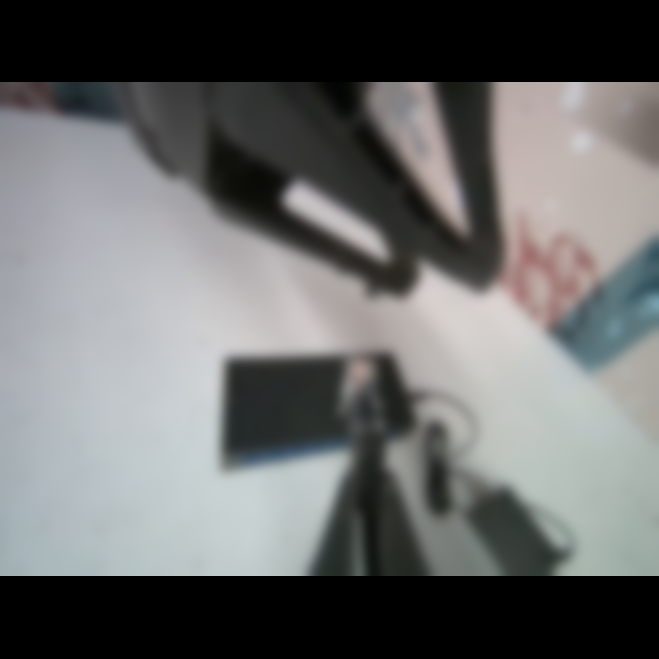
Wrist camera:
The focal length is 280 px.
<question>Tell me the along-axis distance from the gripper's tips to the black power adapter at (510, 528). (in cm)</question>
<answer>4.7 cm</answer>
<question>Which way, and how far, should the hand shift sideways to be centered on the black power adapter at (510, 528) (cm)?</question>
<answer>right: 9.6 cm</answer>
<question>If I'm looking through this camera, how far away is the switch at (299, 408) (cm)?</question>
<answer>19.8 cm</answer>
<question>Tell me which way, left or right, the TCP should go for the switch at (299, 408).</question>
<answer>left</answer>
